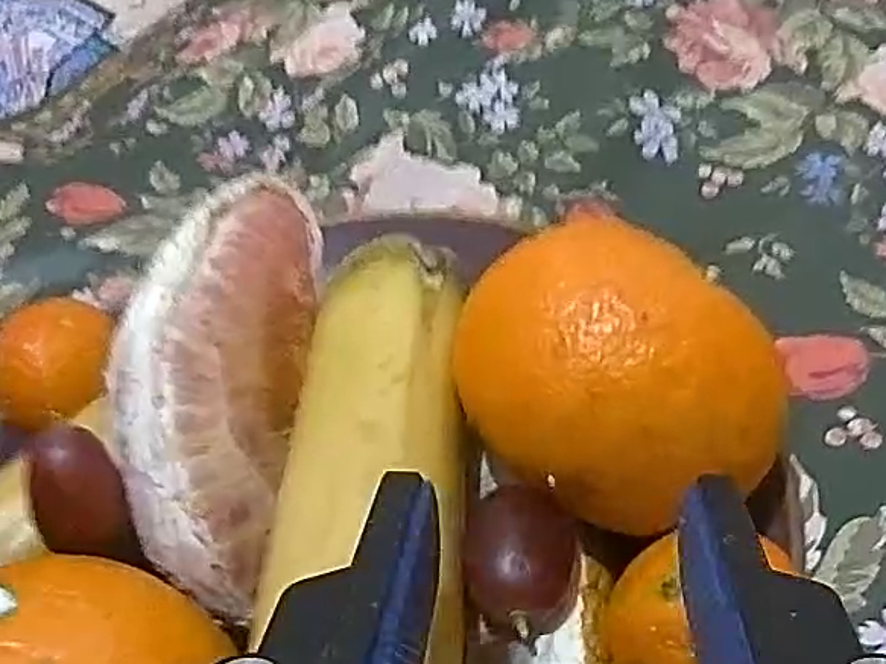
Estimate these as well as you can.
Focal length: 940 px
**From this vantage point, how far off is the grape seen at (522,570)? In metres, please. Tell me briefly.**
The grape seen at (522,570) lies at roughly 0.152 meters from the camera.

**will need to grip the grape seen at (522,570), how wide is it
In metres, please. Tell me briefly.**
The grape seen at (522,570) has a width of 0.020 meters.

